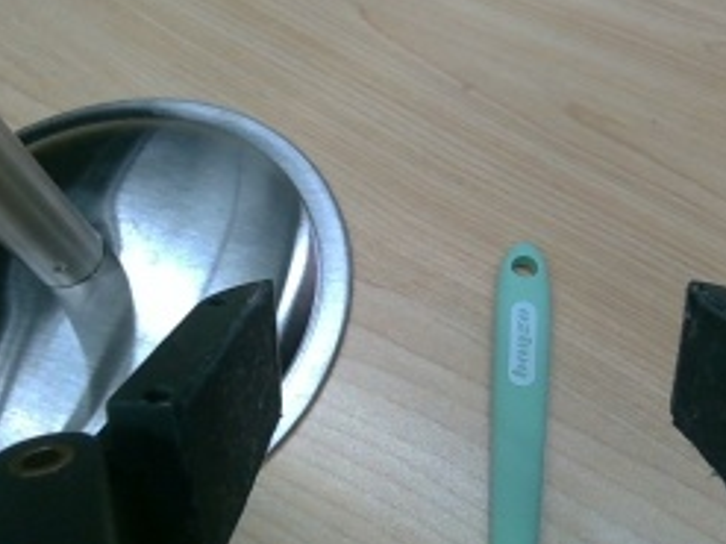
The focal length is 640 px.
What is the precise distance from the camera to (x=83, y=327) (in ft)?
0.613

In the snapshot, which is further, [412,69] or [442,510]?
[412,69]

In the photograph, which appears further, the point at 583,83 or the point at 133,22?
the point at 133,22

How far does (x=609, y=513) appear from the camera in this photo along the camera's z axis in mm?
151

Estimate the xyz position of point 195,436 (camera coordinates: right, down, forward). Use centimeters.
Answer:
(-1.8, 1.8, 7.2)

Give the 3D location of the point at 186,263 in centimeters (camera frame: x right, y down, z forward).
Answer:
(-5.2, -0.3, 19.8)

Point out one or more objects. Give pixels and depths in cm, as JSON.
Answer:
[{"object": "mint-green utensil handle", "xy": [518, 427], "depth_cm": 15.9}]

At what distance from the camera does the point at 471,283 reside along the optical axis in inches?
7.32

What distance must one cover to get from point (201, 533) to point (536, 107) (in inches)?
7.29

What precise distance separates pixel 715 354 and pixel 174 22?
236 millimetres

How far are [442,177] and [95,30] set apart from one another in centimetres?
15.1

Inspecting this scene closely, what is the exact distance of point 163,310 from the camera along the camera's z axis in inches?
7.52

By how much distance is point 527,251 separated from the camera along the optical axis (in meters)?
0.184

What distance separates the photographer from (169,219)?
0.680ft

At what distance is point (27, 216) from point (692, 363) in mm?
145

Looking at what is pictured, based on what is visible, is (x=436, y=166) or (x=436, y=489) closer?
(x=436, y=489)

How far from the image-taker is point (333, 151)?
216 mm

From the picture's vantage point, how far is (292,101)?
9.03 inches
